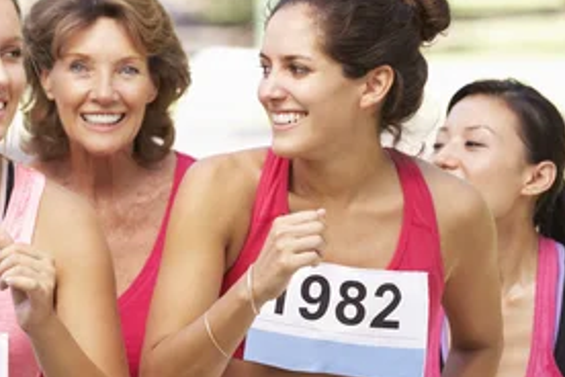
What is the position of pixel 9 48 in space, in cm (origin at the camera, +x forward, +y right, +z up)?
(652, -45, 23)

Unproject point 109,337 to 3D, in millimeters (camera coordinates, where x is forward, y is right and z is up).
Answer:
(6330, -278, -239)

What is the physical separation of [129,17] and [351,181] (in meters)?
1.46

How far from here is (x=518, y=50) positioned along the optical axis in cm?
6881

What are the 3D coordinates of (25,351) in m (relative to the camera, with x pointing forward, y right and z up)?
(6.35, -0.41, -0.26)

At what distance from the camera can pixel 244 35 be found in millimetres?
69270

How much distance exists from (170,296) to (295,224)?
44 cm

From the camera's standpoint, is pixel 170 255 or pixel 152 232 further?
pixel 152 232

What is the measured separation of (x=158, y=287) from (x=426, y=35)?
0.77m

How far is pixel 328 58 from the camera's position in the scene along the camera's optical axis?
6.62 metres

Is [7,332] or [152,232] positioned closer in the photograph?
[7,332]

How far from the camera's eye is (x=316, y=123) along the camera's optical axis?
21.5 ft

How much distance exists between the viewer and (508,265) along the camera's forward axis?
7981 mm

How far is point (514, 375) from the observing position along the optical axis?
7654 mm

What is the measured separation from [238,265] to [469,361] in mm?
696

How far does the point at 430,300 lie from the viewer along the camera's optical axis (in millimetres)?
6833

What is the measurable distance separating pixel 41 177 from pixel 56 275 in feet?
1.37

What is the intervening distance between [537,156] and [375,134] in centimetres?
123

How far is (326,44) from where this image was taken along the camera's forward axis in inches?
260

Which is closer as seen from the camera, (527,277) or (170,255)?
(170,255)

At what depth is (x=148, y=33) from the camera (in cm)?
820
